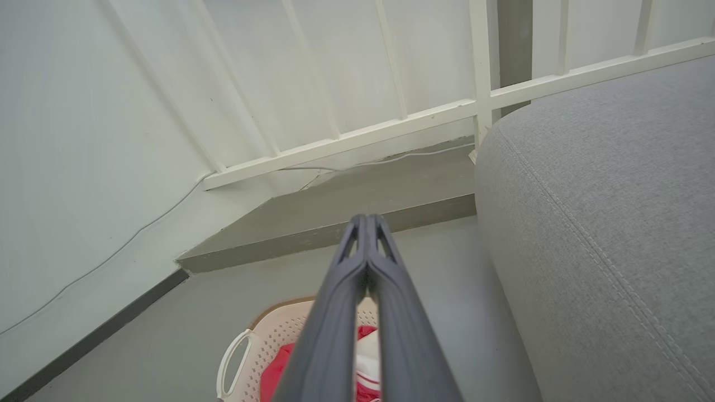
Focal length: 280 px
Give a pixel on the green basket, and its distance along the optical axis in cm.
not visible
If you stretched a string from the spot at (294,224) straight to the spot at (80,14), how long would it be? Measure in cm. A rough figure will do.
73
